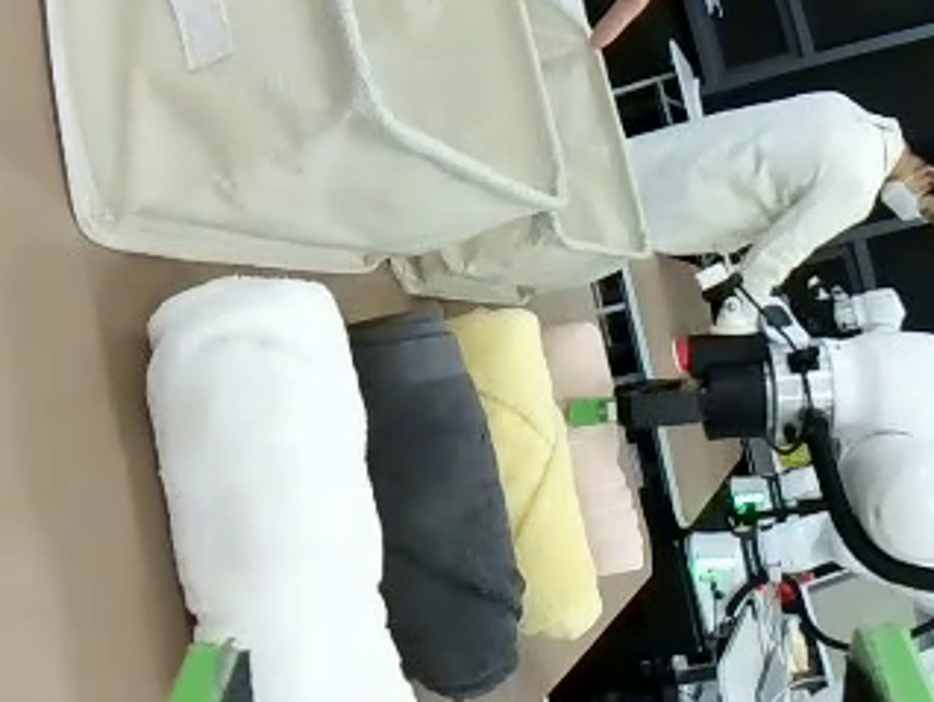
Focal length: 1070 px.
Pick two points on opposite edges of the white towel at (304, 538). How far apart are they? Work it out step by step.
Physical size ≈ 8.1 cm
Edges: (176, 561), (376, 526)
Size in the image = √((376 - 176)² + (561 - 526)²) = 203 px
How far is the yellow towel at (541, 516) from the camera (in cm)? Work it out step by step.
Physical size ≈ 21.9 cm
Edges: (492, 313), (570, 635)
Size in the image = √((570 - 492)² + (635 - 313)²) = 331 px
Depth = focal length × physical size / size in the image = 1070 × 21.9 / 331 = 70.8 cm
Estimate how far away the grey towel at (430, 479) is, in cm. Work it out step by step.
Physical size ≈ 20.4 cm
Edges: (398, 315), (474, 695)
Size in the image = √((474 - 398)² + (695 - 315)²) = 388 px
Depth = focal length × physical size / size in the image = 1070 × 20.4 / 388 = 56.3 cm
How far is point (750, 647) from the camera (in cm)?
242.2
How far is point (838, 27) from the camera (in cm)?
382.2
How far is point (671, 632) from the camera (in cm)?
216.4
